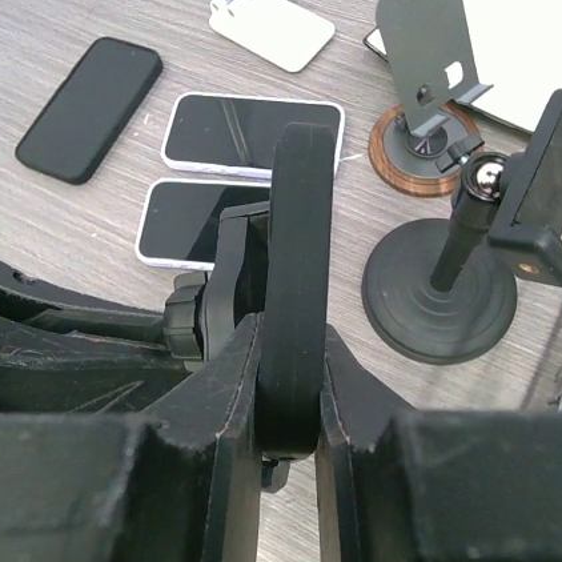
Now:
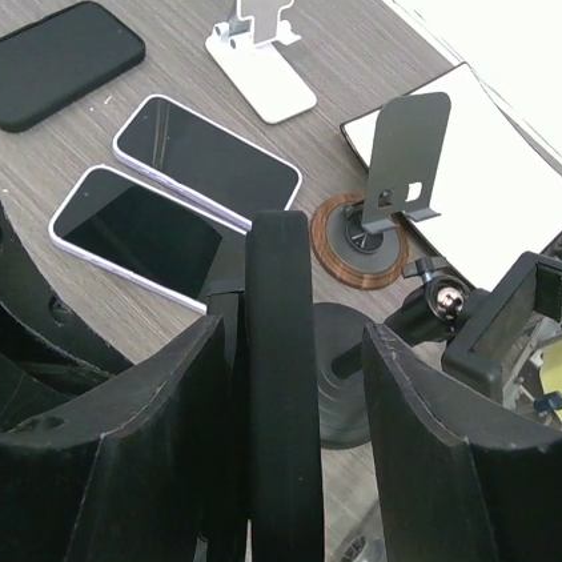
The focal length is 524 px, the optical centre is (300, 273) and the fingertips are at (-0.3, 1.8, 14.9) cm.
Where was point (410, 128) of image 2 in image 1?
[418, 10]
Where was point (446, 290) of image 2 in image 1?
[486, 168]
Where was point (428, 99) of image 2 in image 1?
out of view
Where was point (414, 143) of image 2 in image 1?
[430, 23]
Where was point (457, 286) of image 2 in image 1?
[495, 159]
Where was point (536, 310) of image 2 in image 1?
out of view
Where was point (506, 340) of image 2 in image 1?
out of view
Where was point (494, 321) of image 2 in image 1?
[534, 181]
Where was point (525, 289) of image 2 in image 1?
out of view
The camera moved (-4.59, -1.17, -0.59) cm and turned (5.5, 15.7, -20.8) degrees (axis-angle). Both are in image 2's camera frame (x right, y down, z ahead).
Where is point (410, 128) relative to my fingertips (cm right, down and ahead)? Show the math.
Same point in image 1: (418, 10)
Lens distortion: small
Without the rotation = (418, 10) rotated by (-5.5, -15.7, 20.8) degrees = (344, 108)
Shift in x = 344 - 410 = -66 px
Pixels from centre = 344 - 300 = 44 px
Depth = (focal length * move right - pixels from centre * move ahead) / shift = (524 * (-4.59) - 44 * (-0.59)) / (-66) = (-2405.16 - (-25.96)) / (-66) = -2379.2 / (-66) = 36.0 cm
Right of the camera ~ 7.7 cm
Down from the camera ~ -10.1 cm
Offset = (right, down, depth) - fingertips = (7.7, -10.1, 36.0) - (-0.3, 1.8, 14.9) = (8.0, -11.9, 21.1) cm
If I closed now, would that point be between the fingertips? no
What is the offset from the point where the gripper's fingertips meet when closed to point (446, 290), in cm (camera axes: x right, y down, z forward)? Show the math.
Same point in image 1: (486, 168)
Lens distortion: small
Without the rotation = (486, 168) rotated by (-5.5, -15.7, 20.8) degrees = (351, 266)
Shift in x = 351 - 446 = -95 px
Pixels from centre = 351 - 300 = 51 px
Depth = (focal length * move right - pixels from centre * move ahead) / shift = (524 * (-4.59) - 51 * (-0.59)) / (-95) = (-2405.16 - (-30.09)) / (-95) = -2375.07 / (-95) = 25.0 cm
Right of the camera = (x - centre x) * depth / focal length = (446 - 300) * 25.0 / 524 = 7.0 cm
Down from the camera = (y - centre y) * depth / focal length = (290 - 273) * 25.0 / 524 = 0.8 cm
Offset = (right, down, depth) - fingertips = (7.0, 0.8, 25.0) - (-0.3, 1.8, 14.9) = (7.3, -1.0, 10.1) cm
If I closed now, would that point be between the fingertips? no
